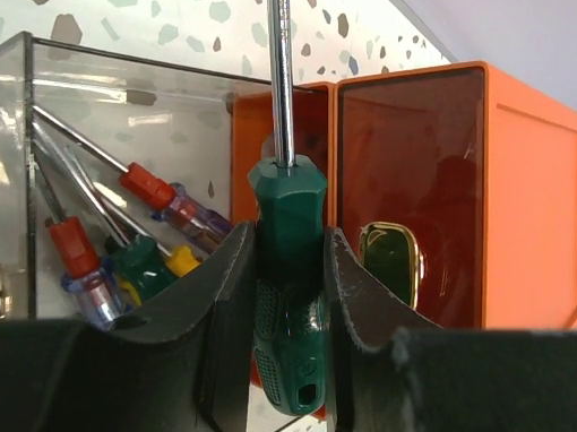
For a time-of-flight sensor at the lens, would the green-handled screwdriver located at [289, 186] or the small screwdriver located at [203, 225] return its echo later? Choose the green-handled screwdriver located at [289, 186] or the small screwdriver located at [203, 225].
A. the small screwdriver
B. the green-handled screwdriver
A
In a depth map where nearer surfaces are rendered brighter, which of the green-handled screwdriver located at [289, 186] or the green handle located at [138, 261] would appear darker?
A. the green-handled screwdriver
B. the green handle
B
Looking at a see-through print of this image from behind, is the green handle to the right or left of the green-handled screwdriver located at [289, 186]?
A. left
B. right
B
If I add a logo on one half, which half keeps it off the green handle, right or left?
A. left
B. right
B
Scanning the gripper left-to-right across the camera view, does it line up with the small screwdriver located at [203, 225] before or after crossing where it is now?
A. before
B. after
A
